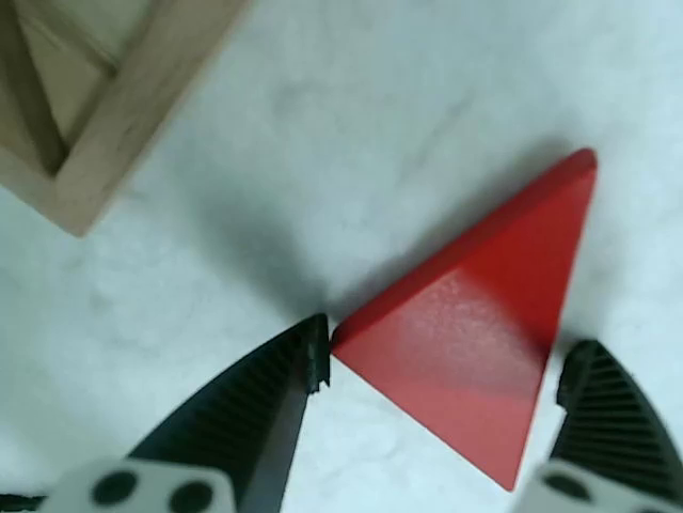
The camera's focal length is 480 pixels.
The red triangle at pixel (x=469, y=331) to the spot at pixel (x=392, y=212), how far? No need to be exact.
3cm
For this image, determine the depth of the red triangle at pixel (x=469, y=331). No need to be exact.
11cm
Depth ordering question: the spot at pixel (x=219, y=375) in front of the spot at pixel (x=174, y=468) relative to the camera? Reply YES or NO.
NO
